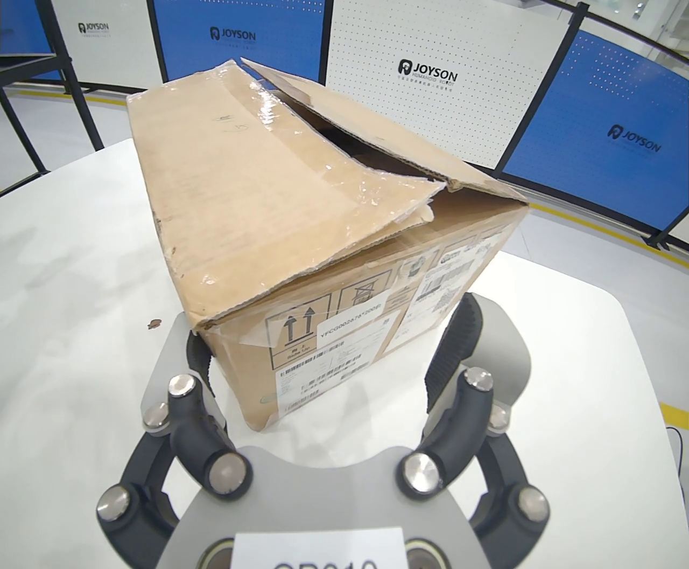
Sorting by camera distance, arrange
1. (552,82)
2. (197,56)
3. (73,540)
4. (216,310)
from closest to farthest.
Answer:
(216,310) → (73,540) → (552,82) → (197,56)

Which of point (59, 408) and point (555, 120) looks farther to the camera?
point (555, 120)

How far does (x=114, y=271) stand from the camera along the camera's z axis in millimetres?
319

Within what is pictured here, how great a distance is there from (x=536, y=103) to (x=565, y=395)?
88.20 inches

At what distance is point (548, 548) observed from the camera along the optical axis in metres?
0.188

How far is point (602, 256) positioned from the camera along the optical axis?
5.331 ft

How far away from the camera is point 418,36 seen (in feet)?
5.297

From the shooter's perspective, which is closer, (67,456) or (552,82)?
(67,456)

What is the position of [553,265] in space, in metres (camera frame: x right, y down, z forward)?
(1.304, -0.115, 1.482)

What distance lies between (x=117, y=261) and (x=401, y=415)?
0.385 m

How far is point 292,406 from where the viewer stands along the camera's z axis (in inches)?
8.83

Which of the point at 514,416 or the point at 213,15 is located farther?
the point at 213,15

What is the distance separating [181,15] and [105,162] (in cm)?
238.9

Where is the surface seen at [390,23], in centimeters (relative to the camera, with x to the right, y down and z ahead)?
(38.1, -174.0, 160.5)

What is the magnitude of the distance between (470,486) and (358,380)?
5.03 inches

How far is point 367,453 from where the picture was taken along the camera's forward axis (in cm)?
22.3

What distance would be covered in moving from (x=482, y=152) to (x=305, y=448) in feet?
7.963

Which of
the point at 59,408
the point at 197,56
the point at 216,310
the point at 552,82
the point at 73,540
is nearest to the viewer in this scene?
the point at 216,310

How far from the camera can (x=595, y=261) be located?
157.4cm

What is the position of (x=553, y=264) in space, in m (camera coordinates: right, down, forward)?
(1.309, -0.122, 1.491)

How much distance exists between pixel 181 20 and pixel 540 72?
103.86 inches

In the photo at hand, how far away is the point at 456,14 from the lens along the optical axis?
4.831 ft

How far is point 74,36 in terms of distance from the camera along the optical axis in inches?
81.07
